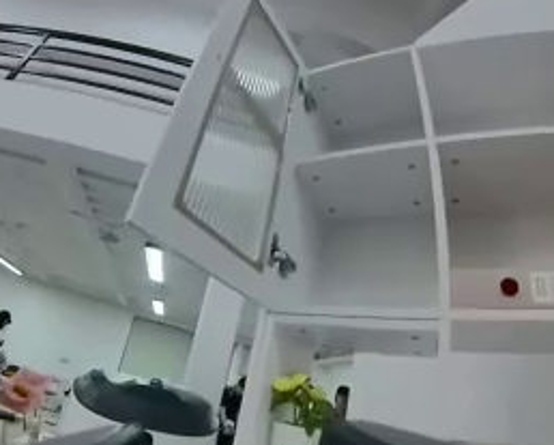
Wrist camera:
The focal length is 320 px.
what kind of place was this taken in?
It's a bright indoor space with white walls, ceiling lights and a black railing on an upper level.
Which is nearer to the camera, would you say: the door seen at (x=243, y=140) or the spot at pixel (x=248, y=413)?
The spot at pixel (x=248, y=413), I think.
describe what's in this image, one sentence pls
A white wall cabinet with a ribbed-glass door hanging open shows mostly empty shelves, with a yellow-green plant below and a bright indoor space behind.
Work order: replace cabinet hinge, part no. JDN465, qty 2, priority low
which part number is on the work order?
The part number is JDN465.
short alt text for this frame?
Open white cabinet with mostly empty shelves
